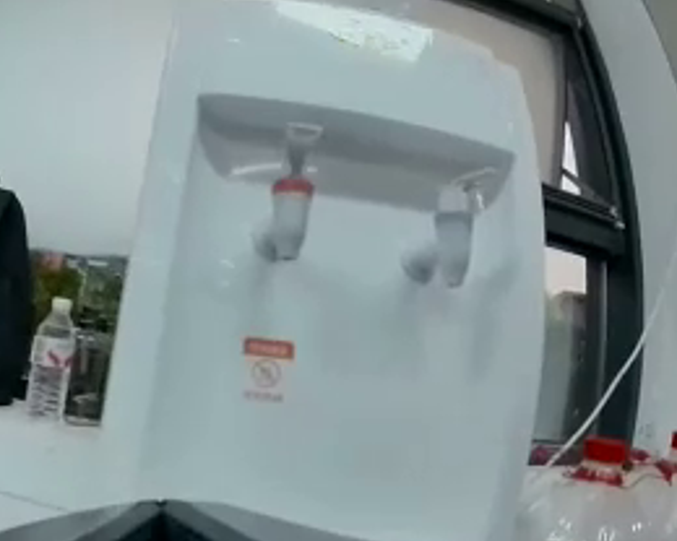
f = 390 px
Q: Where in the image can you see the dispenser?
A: 339,331
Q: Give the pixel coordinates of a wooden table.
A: I can't spot any wooden table.
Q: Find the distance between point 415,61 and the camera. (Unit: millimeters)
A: 316 millimeters
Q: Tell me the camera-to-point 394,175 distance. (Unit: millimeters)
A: 325 millimeters
